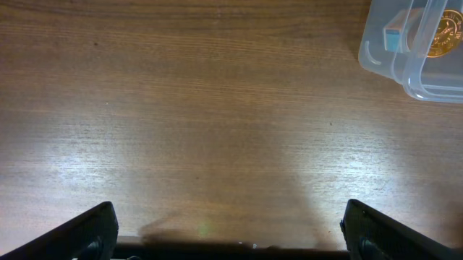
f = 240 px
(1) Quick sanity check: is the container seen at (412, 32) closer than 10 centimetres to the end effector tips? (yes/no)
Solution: no
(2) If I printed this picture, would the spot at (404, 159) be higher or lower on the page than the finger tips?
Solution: higher
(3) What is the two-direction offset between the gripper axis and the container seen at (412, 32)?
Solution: right: 13.1 centimetres, up: 6.2 centimetres
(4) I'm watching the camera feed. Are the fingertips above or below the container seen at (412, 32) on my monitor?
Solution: below
